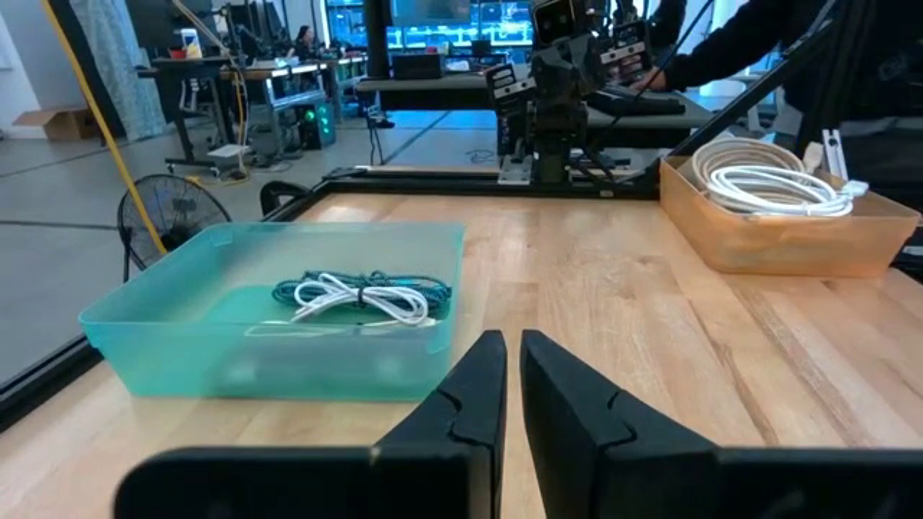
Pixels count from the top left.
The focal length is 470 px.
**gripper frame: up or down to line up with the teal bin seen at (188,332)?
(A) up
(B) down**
B

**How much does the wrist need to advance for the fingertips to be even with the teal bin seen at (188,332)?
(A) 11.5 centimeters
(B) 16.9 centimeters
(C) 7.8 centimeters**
B

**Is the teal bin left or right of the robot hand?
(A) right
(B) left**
B

